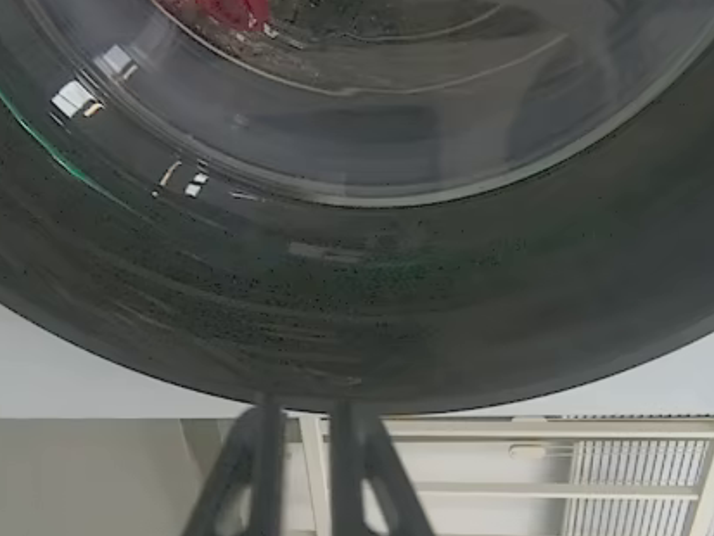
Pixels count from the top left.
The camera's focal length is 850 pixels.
[request] Find the distance between the surface at x=159, y=308 and the camera.
[reply] around 0.382 m
[request] Let me know the depth of the surface at x=448, y=455.
[reply] around 1.766 m
[request] If I'm looking through this camera, how far away is the surface at x=241, y=14?
[reply] around 0.439 m
[request] Tell me how far it is between the surface at x=49, y=438 and the surface at x=547, y=215.
[reply] around 0.904 m
[request] Distance from the surface at x=159, y=308 to the surface at x=448, y=455?
[reply] around 1.465 m
[request] Which is nearer to the camera, would you say: the surface at x=535, y=267 or the surface at x=49, y=438?
[reply] the surface at x=535, y=267
